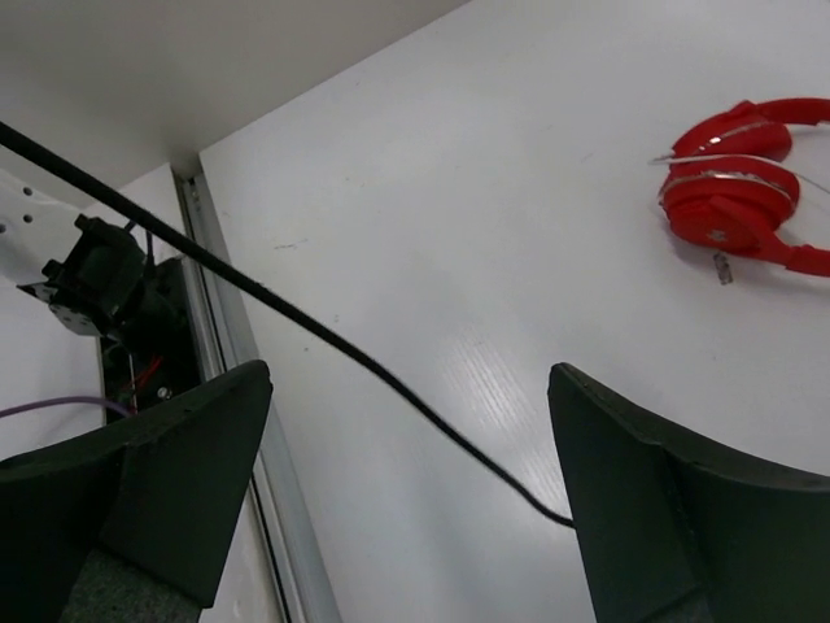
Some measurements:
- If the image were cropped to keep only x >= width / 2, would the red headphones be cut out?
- No
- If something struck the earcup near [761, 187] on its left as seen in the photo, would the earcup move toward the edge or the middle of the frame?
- The edge
